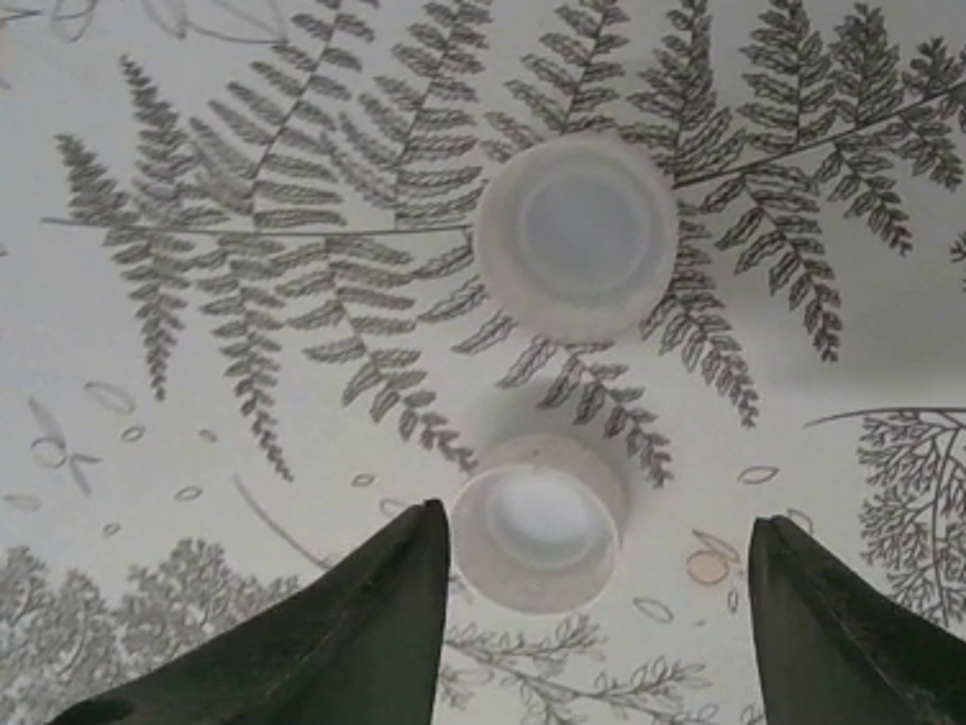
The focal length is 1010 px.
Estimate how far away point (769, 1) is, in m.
0.146
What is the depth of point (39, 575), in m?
0.213
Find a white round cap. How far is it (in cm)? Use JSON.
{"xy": [580, 213], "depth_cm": 15.3}
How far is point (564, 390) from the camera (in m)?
0.176
